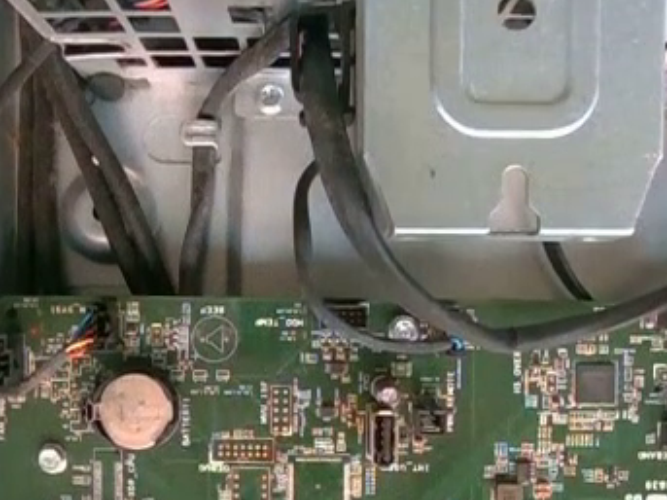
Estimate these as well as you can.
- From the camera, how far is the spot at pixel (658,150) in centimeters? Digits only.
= 12.9
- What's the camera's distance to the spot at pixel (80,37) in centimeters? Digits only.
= 19.1
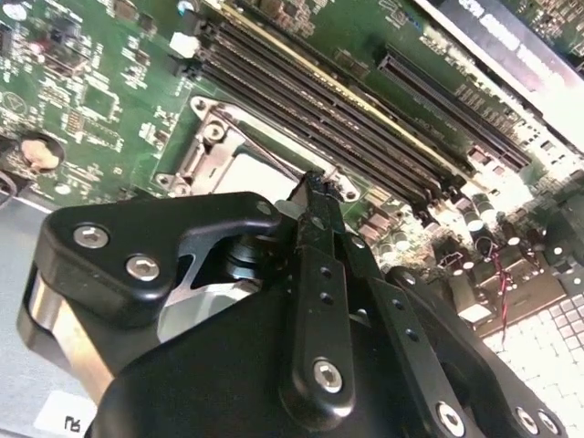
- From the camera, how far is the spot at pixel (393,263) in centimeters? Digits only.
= 23.7
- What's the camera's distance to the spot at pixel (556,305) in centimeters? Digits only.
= 19.2
